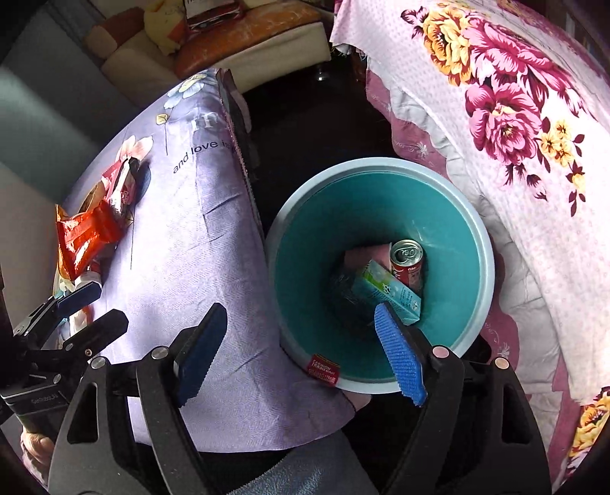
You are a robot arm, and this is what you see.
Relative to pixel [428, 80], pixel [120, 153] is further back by 6.2 centimetres.
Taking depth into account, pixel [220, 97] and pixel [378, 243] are 35.7 centimetres apart.
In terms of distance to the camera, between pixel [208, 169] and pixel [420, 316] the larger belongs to pixel [420, 316].
